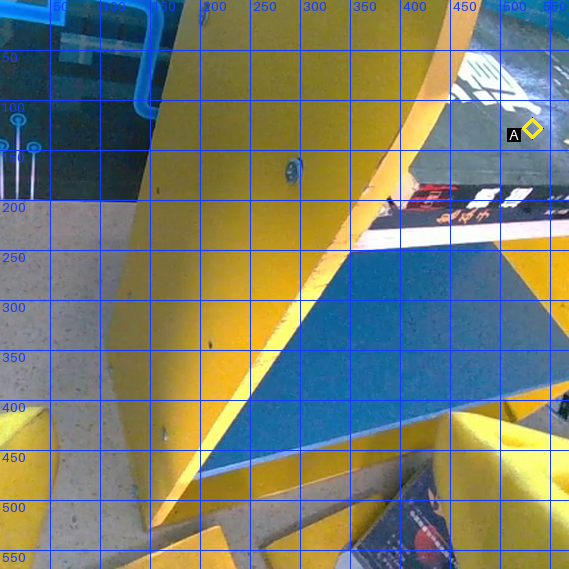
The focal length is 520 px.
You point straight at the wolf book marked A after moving thirteen centimetres right and one centimetre up.
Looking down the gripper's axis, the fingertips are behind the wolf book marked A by seventeen centimetres.
